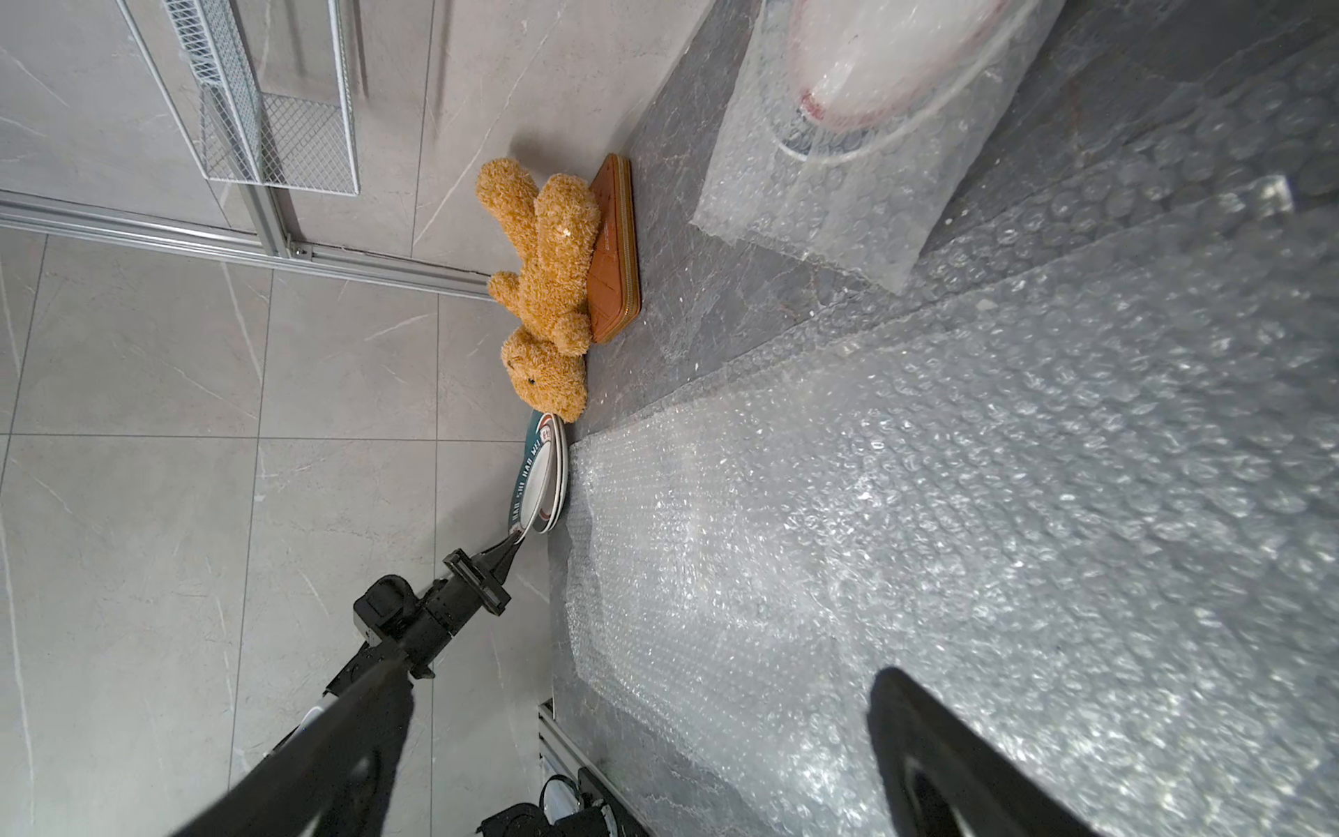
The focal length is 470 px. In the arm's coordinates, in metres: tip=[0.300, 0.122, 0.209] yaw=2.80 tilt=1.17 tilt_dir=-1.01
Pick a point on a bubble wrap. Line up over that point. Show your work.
Bubble wrap: pixel (1015, 495)
Going straight down, the gripper lands at: (1081, 595)
Offset right in the image ≈ -0.018 m
Offset up in the image ≈ 0.036 m
Image right, in the arm's axes = (cos(yaw), sin(yaw)) = (cos(2.80), sin(2.80)) = (-0.942, 0.335)
Image up, in the arm's axes = (-sin(yaw), cos(yaw)) = (-0.335, -0.942)
Move = offset right × image right + offset up × image up = -0.018 × (-0.942, 0.335) + 0.036 × (-0.335, -0.942) = (0.005, -0.040) m
Target = tip + move = (0.300, 0.122) + (0.005, -0.040) = (0.305, 0.082) m
Distance to move = √(0.005² + (-0.040)²) = 0.040 m
Lined up already (within 0.02 m)? 0.040 ≥ 0.02, so no
